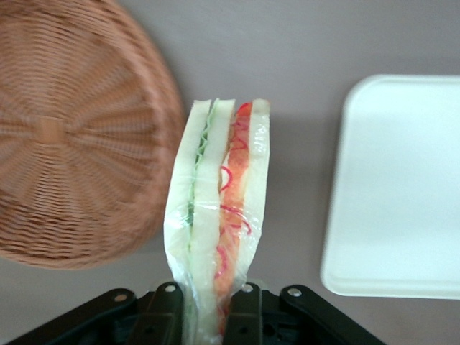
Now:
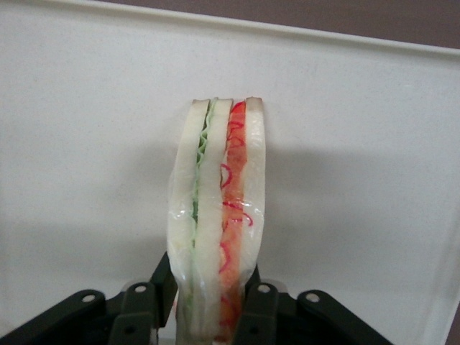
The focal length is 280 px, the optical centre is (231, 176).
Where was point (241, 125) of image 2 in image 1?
moved
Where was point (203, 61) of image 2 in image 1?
out of view
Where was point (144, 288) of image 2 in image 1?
on the gripper
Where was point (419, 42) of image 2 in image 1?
out of view
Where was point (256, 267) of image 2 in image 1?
on the gripper
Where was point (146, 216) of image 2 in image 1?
[435, 201]
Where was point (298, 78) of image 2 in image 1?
out of view
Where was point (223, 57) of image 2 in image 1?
out of view
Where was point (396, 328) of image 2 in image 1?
out of view
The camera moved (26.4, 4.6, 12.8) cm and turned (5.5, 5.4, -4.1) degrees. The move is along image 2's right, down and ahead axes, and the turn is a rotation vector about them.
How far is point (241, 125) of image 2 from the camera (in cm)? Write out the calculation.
Same point in image 1: it moved, so can't triangulate
Depth by eye ≈ 15.7 cm
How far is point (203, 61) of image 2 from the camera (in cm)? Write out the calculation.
Same point in image 1: out of view, so can't triangulate
Depth by eye ≈ 18.3 cm
